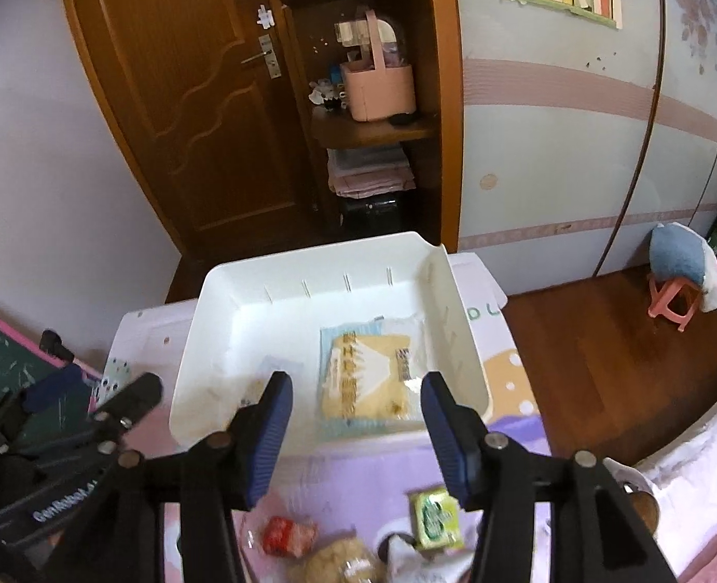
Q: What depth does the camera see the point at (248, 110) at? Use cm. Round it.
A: It's 110cm away.
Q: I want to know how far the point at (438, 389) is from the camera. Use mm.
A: Maybe 105mm.
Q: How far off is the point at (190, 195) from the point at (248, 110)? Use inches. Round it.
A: Approximately 21in.
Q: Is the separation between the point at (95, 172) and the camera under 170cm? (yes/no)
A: Yes
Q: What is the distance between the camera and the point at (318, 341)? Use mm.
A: The point at (318, 341) sits about 409mm away.
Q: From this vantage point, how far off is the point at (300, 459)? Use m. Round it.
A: 0.31m.
